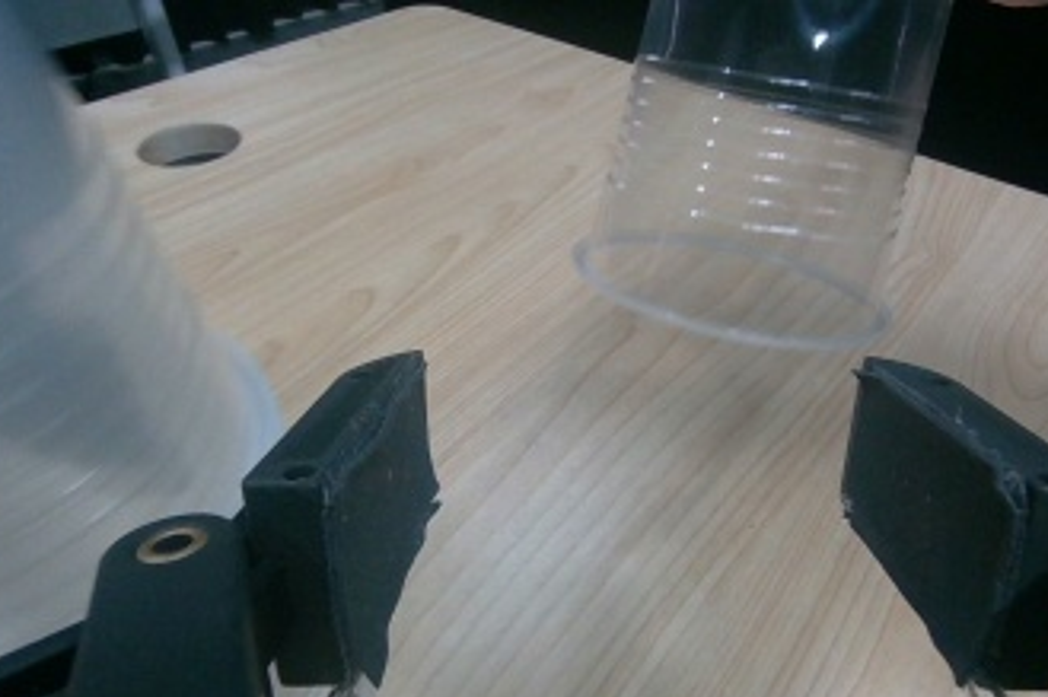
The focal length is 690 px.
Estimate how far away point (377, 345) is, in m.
0.252
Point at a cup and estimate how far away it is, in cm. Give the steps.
Position in the image: (737, 243)
Edges: (623, 130), (902, 182)
Apparent size = sqrt((902 - 623)^2 + (182 - 130)^2) = 284 px
Physical size: about 5.4 cm
Depth = focal length * physical size / apparent size = 690 * 5.4 / 284 = 13.1 cm
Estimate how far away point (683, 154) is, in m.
0.128
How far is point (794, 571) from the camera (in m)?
0.193
